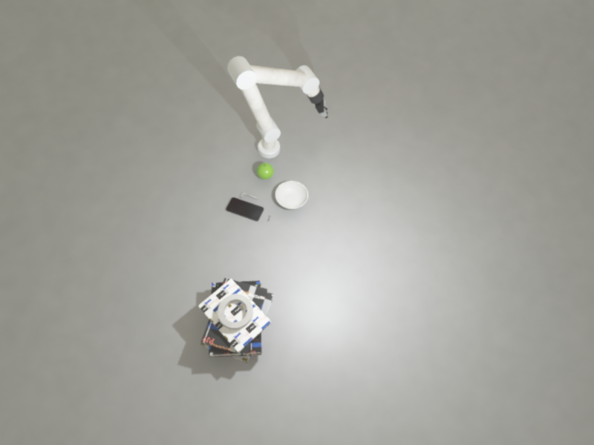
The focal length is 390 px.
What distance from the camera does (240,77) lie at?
1306mm

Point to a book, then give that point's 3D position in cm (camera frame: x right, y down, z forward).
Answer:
[235,315], at (-20.4, 30.7, 128.3)

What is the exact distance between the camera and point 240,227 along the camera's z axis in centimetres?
156.5

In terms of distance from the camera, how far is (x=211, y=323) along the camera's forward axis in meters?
1.280

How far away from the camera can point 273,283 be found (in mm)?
1452

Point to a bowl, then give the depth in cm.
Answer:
(291, 195), 164.5 cm

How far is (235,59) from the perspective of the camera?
132.4cm

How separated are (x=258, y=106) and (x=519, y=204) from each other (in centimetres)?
117.7

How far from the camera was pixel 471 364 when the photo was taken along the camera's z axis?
1337 millimetres

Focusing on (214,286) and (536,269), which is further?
(536,269)

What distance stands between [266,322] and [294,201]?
554mm

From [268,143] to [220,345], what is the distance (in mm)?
866

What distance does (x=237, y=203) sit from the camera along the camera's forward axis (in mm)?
1610

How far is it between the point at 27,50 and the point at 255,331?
194.3 centimetres

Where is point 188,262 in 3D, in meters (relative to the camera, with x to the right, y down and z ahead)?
(-0.410, 0.154, 1.480)

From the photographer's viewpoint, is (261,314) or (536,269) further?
(536,269)

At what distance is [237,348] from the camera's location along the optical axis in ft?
4.041

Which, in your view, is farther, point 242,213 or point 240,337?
point 242,213

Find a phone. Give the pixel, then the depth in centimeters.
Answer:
(244, 209), 159.7 centimeters

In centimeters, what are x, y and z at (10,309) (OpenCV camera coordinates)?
(-100.6, 30.6, 136.5)
